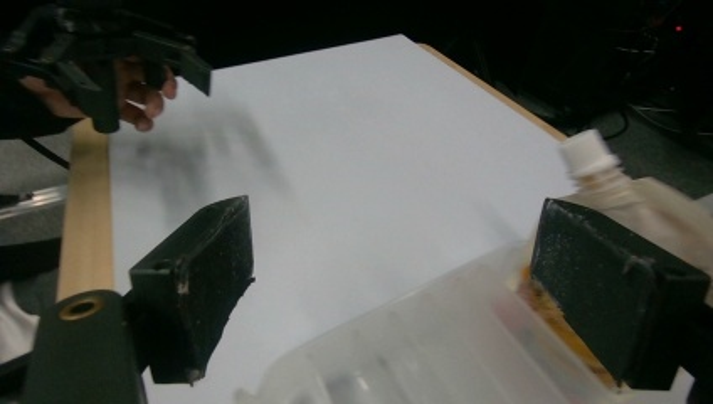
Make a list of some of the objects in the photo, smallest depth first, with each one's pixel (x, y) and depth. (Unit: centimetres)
1. plastic bottle with white cap: [648, 207]; 15.7 cm
2. translucent plastic container: [464, 335]; 26.4 cm

